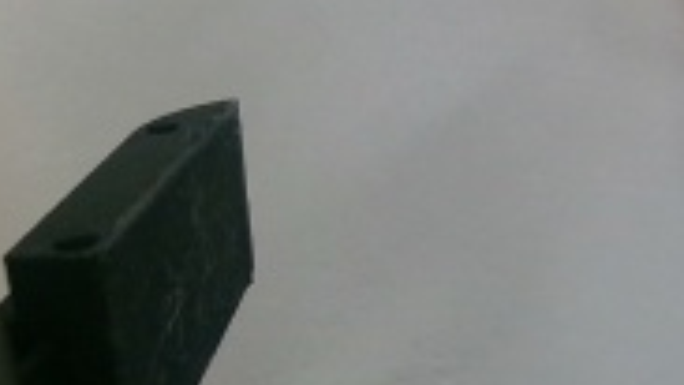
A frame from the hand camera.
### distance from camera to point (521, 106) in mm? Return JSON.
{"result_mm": 211}

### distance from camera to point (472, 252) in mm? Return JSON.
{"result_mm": 195}

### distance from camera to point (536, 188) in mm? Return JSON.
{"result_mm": 201}

